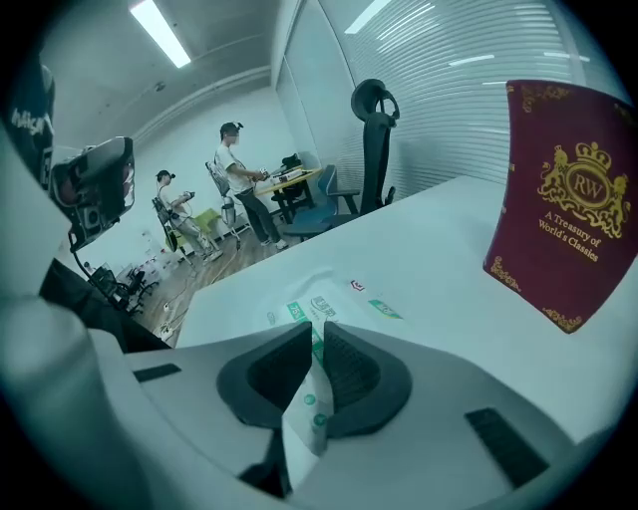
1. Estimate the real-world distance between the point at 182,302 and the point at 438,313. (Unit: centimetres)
I'd say 268.7 cm.
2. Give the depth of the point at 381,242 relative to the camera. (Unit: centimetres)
It's about 26.7 cm away.
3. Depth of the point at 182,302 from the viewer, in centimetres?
Estimated at 168.2 cm.
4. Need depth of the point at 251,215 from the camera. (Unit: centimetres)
195.7 cm.
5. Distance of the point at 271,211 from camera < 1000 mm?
nope
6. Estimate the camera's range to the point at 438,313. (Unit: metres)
Estimated at 0.139 m.
